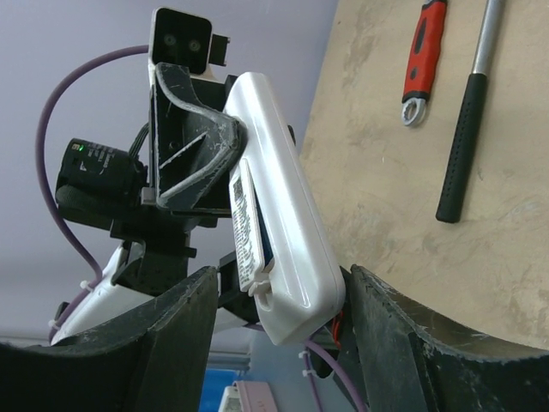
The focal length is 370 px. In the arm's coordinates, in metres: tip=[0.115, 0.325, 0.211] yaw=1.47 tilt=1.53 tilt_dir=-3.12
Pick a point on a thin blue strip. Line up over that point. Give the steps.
Thin blue strip: pixel (266, 246)
Where the gripper would land: (281, 277)
Error right in the image ≈ 0.001 m
Error up in the image ≈ 0.011 m
Image right, in the arm's axes = (cos(yaw), sin(yaw)) = (cos(1.47), sin(1.47)) = (0.101, 0.995)
Image up, in the arm's axes = (-sin(yaw), cos(yaw)) = (-0.995, 0.101)
Move = error right * image right + error up * image up = 0.001 * (0.101, 0.995) + 0.011 * (-0.995, 0.101) = (-0.011, 0.002) m
Target = tip + move = (0.115, 0.325) + (-0.011, 0.002) = (0.104, 0.327) m
Length of the move = sqrt((-0.011)^2 + 0.002^2) = 0.011 m
Lined up before moving (within 0.02 m)? 0.011 < 0.02, so yes
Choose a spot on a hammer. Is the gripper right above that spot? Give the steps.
Hammer: pixel (469, 112)
Where the gripper would land: (281, 277)
Error right in the image ≈ -0.006 m, after correcting for the viewing angle (in raw pixels, the point is right of the landing spot)
Error up in the image ≈ 0.181 m
Image right, in the arm's axes = (cos(yaw), sin(yaw)) = (cos(1.47), sin(1.47)) = (0.101, 0.995)
Image up, in the arm's axes = (-sin(yaw), cos(yaw)) = (-0.995, 0.101)
Move = error right * image right + error up * image up = -0.006 * (0.101, 0.995) + 0.181 * (-0.995, 0.101) = (-0.181, 0.012) m
Target = tip + move = (0.115, 0.325) + (-0.181, 0.012) = (-0.066, 0.337) m
Length of the move = sqrt((-0.181)^2 + 0.012^2) = 0.181 m
Lined up (within 0.02 m)? 0.181 >= 0.02, so no
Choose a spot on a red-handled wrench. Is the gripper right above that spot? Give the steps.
Red-handled wrench: pixel (422, 55)
Where the gripper would land: (281, 277)
Error right in the image ≈ -0.022 m, after correcting for the viewing angle (in raw pixels, the point is right of the landing spot)
Error up in the image ≈ 0.288 m
Image right, in the arm's axes = (cos(yaw), sin(yaw)) = (cos(1.47), sin(1.47)) = (0.101, 0.995)
Image up, in the arm's axes = (-sin(yaw), cos(yaw)) = (-0.995, 0.101)
Move = error right * image right + error up * image up = -0.022 * (0.101, 0.995) + 0.288 * (-0.995, 0.101) = (-0.289, 0.007) m
Target = tip + move = (0.115, 0.325) + (-0.289, 0.007) = (-0.174, 0.332) m
Length of the move = sqrt((-0.289)^2 + 0.007^2) = 0.289 m
Lined up (within 0.02 m)? 0.289 >= 0.02, so no
